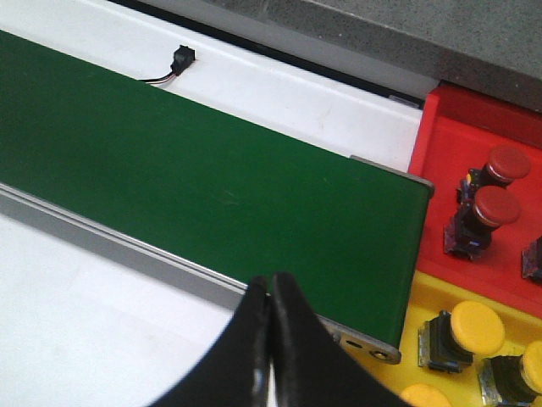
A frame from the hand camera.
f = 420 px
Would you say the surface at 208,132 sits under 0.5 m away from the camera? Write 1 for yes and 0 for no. 1
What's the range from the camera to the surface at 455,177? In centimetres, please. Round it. 46 cm
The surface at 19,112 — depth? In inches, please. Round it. 15 in
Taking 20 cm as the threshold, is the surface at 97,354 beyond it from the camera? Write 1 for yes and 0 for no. 1
